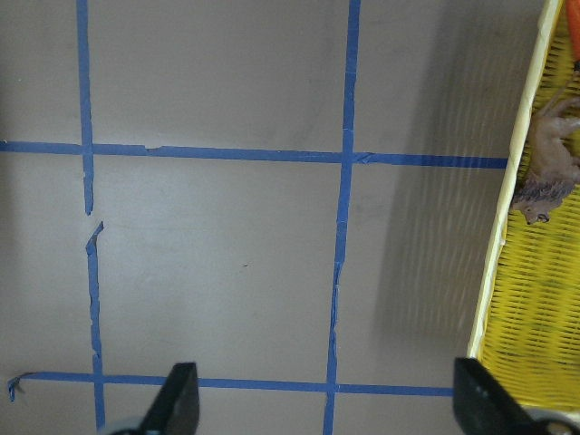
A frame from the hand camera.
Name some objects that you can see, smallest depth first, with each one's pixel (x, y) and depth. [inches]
- brown toy lion: [553, 173], 14.1 in
- yellow basket: [526, 333], 16.4 in

